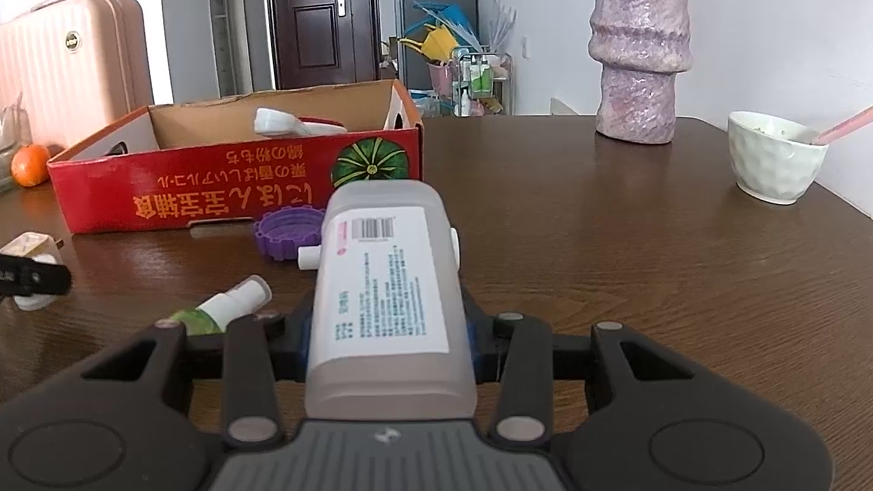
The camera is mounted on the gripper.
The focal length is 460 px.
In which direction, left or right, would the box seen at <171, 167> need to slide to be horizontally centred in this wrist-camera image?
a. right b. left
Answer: a
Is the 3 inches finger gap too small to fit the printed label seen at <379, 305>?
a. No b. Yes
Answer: a
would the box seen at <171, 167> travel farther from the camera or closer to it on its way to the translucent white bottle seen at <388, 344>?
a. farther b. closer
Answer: b
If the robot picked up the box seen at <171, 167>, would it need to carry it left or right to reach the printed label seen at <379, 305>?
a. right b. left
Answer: a
